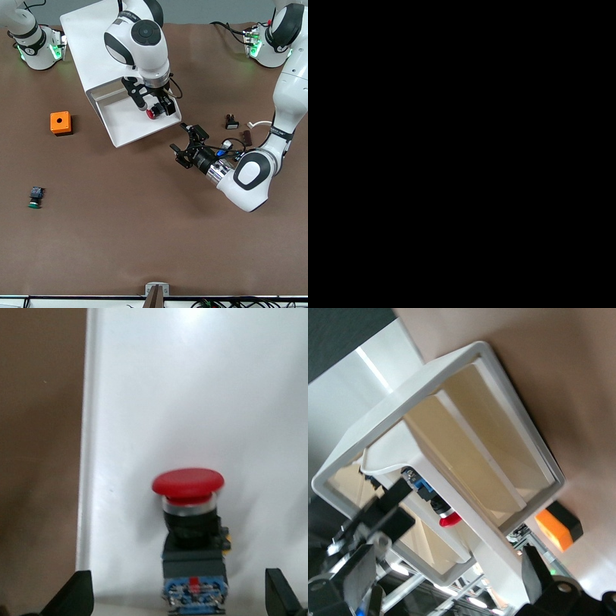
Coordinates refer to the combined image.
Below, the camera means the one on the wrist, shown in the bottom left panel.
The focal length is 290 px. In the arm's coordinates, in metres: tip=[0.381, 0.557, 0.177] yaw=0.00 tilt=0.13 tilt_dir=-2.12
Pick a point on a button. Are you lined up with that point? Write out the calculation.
Button: at (190, 527)
Where the gripper would land: (191, 516)
Error right in the picture ≈ 0.000 m
Error up in the picture ≈ -0.010 m
Picture right, in the arm's axes = (cos(yaw), sin(yaw)) = (cos(0.00), sin(0.00)) = (1.000, 0.000)
Picture up, in the arm's axes = (-sin(yaw), cos(yaw)) = (0.000, 1.000)
Move = error right × picture right + error up × picture up = 0.000 × (1.000, 0.000) + (-0.010) × (0.000, 1.000) = (0.000, -0.010) m
New position = tip + move = (0.381, 0.557) + (0.000, -0.010) = (0.381, 0.547) m
Distance to move = √(0.000² + (-0.010)²) = 0.010 m
Lined up (within 0.02 m)? 0.010 < 0.02, so yes
